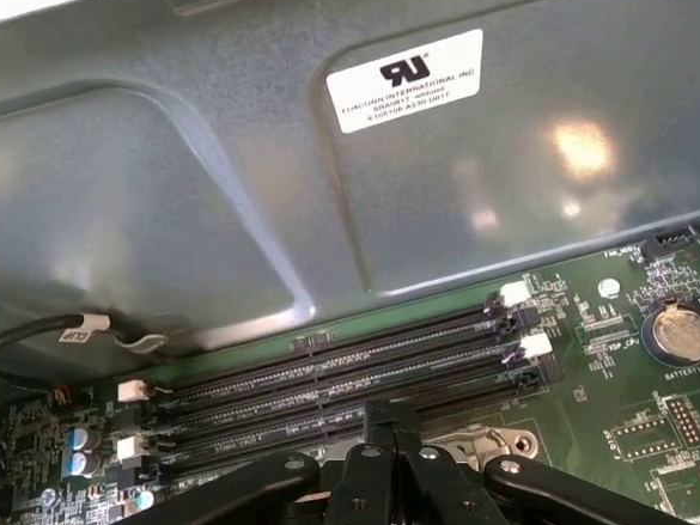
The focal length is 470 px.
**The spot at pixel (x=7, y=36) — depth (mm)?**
66 mm

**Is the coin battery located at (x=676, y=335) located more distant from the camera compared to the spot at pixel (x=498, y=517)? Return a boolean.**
true

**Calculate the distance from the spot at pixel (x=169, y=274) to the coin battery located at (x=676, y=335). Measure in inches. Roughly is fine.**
7 in

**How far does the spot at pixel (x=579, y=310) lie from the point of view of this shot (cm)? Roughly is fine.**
18 cm

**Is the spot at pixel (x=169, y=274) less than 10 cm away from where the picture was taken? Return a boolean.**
false

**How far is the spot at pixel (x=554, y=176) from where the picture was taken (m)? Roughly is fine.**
0.14 m

